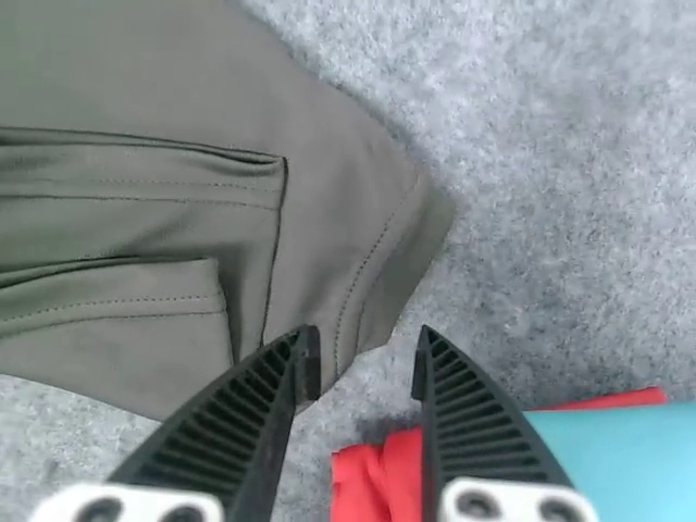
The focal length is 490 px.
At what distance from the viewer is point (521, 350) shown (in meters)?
0.22

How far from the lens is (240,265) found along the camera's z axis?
7.56 inches

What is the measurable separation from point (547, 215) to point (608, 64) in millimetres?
68

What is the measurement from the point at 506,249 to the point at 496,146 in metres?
0.04

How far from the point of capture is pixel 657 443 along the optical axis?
177mm

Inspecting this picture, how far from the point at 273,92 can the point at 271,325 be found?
90 mm

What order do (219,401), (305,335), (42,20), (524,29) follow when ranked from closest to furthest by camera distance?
1. (219,401)
2. (305,335)
3. (42,20)
4. (524,29)

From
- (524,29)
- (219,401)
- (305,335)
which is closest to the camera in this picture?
(219,401)

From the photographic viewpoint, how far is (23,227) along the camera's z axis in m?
0.18

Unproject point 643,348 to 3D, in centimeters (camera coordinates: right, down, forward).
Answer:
(13.4, 4.1, 23.1)

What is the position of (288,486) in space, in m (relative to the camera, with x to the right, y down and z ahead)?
(-0.030, 0.095, 0.208)

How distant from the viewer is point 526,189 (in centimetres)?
20.9

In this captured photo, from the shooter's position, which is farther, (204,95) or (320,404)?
(320,404)

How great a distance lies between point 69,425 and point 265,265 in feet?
0.32

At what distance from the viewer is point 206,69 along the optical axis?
18.0 centimetres

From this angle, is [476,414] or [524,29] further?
[524,29]

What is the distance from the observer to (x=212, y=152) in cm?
18.4

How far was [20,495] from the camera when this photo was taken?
189 mm

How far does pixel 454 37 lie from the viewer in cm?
19.5

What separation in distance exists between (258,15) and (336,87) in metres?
0.04

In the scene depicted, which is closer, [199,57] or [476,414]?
[476,414]

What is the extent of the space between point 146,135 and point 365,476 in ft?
0.49

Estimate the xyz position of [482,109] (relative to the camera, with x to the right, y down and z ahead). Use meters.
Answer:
(0.051, -0.062, 0.201)
